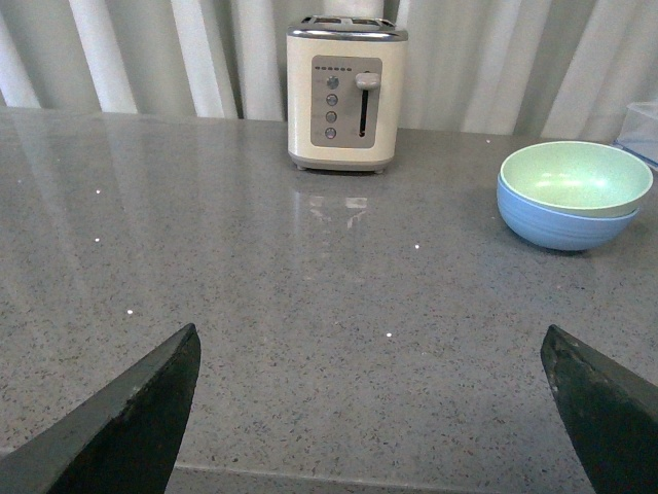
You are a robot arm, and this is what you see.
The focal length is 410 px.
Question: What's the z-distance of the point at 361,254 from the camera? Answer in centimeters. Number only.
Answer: 40.5

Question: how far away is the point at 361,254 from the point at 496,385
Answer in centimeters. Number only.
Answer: 17.7

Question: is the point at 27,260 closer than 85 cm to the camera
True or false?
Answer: True.

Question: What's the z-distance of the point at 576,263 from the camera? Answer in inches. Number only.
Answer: 15.8

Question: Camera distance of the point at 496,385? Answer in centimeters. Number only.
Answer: 27.4

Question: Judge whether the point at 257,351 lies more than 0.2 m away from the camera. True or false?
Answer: True.

